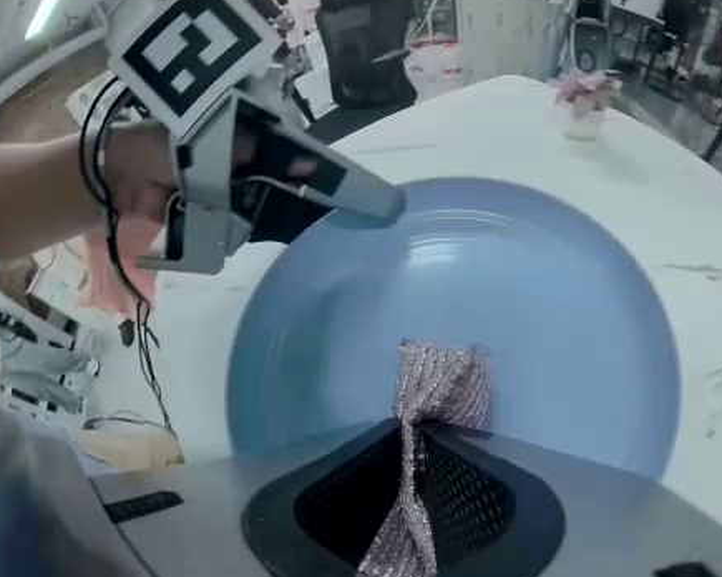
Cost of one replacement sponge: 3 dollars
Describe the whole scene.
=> A gripper in the foreground holds a shiny, pinkish-grey piece of ribbed fabric over a large blue plate on a white table. On the left, a person's hand is in another gripper device with a black and white square marker on it. Behind the table are an office chair and a small pot of pink flowers.
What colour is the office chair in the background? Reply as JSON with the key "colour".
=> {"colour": "black"}
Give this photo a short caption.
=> Gripper holding cloth over a plate
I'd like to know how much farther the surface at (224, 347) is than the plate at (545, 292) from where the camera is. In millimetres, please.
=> approx. 60 millimeters
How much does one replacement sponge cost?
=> One replacement sponge costs 3 dollars.
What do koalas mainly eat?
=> Koalas mainly eat eucalyptus leaves.
